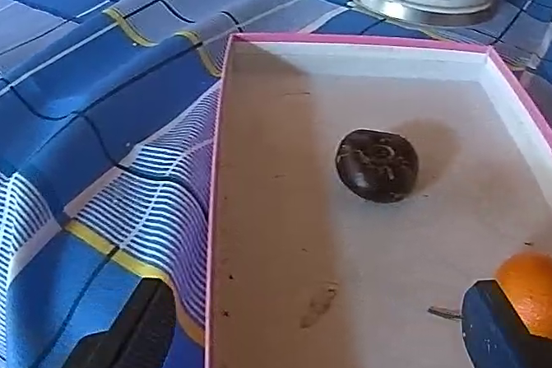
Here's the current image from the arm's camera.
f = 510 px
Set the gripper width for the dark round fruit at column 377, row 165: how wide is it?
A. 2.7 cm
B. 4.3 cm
B.

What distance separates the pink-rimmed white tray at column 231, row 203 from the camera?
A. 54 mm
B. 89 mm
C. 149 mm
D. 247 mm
D.

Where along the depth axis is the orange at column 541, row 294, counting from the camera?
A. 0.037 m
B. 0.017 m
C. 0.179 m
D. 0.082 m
C.

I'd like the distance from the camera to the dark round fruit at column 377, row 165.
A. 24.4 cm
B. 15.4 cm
A.

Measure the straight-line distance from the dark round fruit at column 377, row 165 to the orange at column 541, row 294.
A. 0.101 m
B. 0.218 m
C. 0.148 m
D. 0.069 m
A.

